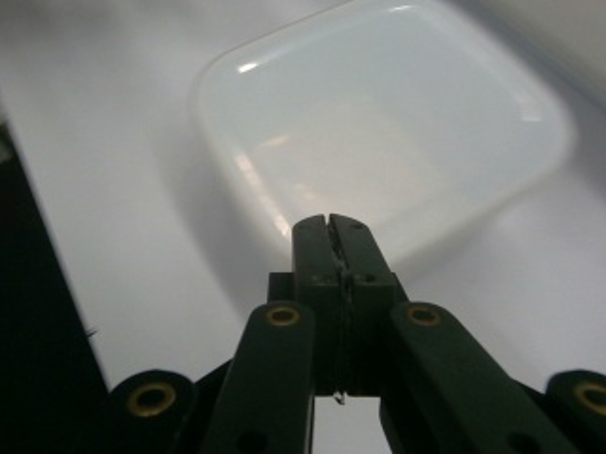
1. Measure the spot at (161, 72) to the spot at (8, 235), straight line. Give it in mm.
167 millimeters
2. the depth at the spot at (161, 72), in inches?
10.0 inches
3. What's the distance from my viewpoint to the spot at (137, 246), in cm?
20.3 centimeters
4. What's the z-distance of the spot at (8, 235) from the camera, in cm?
29.2 centimeters
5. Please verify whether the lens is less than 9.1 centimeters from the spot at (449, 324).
Yes
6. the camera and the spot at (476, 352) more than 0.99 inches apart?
Yes
